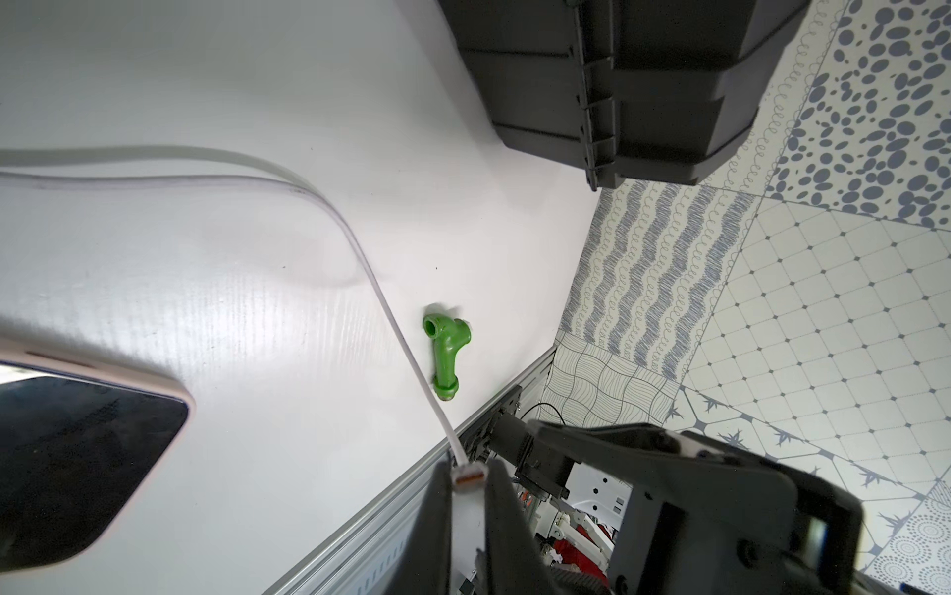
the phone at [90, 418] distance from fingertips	0.149 m
